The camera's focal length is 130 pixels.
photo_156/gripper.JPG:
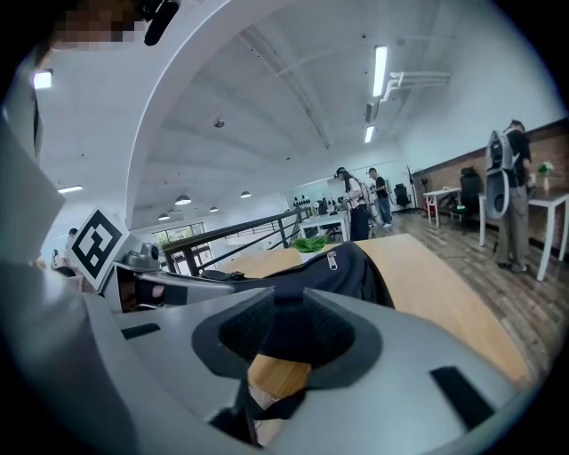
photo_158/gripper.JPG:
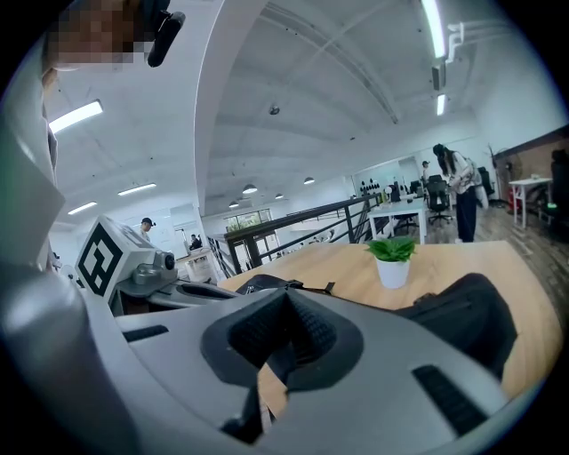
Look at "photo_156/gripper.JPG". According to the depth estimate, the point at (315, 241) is 51.4cm from the camera.
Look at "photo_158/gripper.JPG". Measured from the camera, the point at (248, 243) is 96.5cm away.
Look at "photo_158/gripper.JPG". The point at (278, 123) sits 313.1cm from the camera.
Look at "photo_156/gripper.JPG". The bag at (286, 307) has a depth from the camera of 20.1cm.
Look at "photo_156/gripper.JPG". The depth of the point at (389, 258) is 44.5cm.
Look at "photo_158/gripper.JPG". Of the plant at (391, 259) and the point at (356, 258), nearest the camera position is the plant at (391, 259).
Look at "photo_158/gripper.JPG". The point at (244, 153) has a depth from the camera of 408.2cm.
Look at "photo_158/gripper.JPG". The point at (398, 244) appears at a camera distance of 30.9cm.
